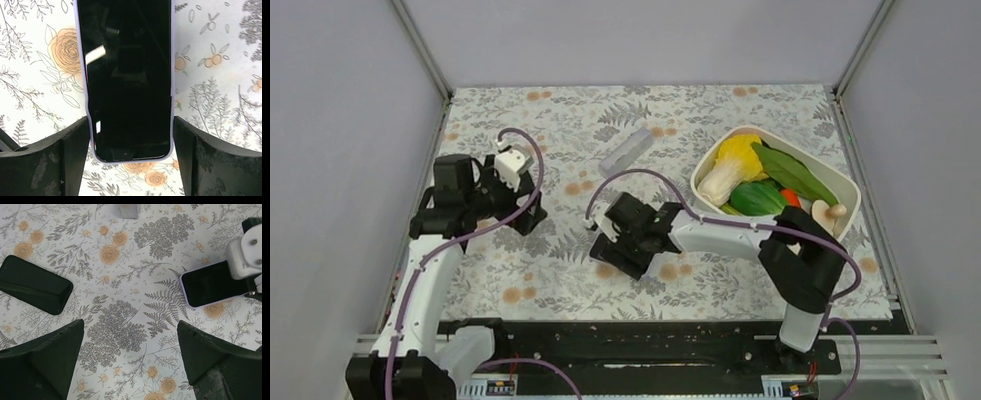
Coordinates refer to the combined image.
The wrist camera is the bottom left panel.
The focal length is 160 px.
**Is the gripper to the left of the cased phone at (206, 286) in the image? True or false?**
True

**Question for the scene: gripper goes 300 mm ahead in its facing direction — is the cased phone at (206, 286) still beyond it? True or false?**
False

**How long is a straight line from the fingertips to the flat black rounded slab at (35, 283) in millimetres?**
259

